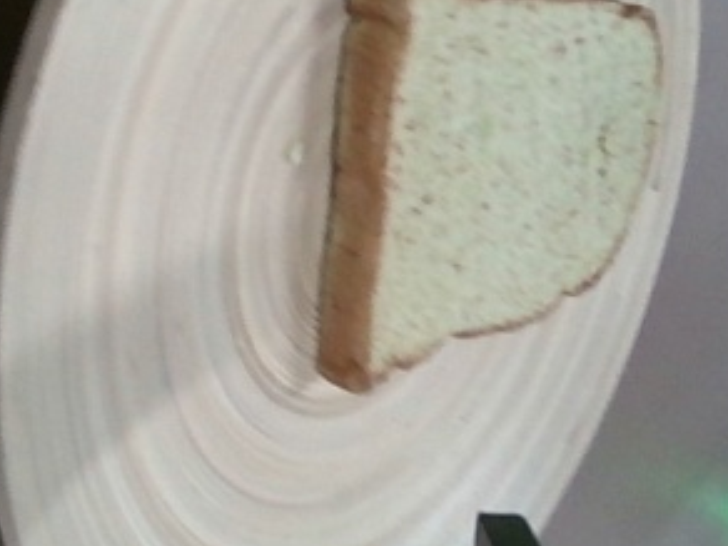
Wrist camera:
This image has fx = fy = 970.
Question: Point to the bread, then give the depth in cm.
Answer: <492, 195>, 30.2 cm

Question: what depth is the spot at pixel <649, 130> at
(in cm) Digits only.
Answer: 35.6

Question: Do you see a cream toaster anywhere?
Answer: No.

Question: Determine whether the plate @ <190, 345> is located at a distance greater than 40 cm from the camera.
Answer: No.

